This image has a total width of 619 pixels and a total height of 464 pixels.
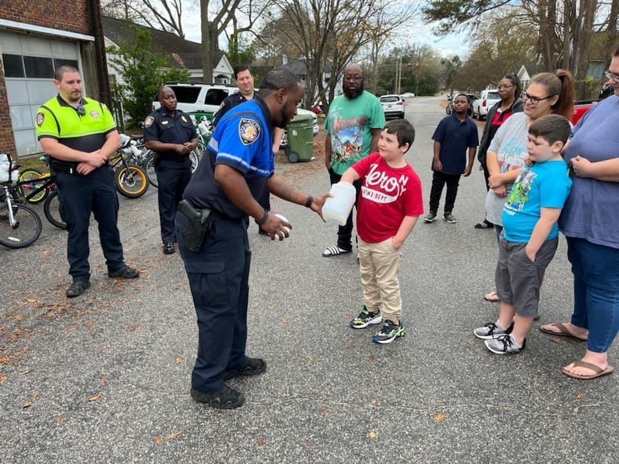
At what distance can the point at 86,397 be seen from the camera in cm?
268

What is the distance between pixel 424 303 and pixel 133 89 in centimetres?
1469

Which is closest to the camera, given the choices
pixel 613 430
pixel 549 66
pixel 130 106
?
pixel 613 430

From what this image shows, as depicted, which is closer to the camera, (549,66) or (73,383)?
(73,383)

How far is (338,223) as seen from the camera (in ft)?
8.98

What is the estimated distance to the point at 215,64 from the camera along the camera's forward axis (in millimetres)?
31922

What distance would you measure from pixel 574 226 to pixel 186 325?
2.83m

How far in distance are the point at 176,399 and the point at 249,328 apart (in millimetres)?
922

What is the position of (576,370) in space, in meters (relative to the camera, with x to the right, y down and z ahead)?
(1.70, 0.88, 2.78)

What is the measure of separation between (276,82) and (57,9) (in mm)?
11707

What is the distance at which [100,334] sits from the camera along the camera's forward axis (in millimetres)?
3416

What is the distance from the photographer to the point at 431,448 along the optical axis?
2.26 metres

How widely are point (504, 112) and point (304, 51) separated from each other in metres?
16.0

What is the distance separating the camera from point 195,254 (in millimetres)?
2305

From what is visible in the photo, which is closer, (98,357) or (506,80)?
(98,357)

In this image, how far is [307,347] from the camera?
3.20 m

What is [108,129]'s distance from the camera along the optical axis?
167 inches

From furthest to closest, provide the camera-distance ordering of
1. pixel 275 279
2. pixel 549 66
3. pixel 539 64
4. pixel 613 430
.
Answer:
pixel 539 64
pixel 549 66
pixel 275 279
pixel 613 430

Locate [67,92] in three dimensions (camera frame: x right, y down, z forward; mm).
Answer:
(-2140, -1234, 3859)

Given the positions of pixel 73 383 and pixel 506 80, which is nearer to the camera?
pixel 73 383

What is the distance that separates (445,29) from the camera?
21.1m

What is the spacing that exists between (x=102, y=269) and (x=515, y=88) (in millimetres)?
5066

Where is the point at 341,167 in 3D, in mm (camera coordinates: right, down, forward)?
(335, -673, 4582)
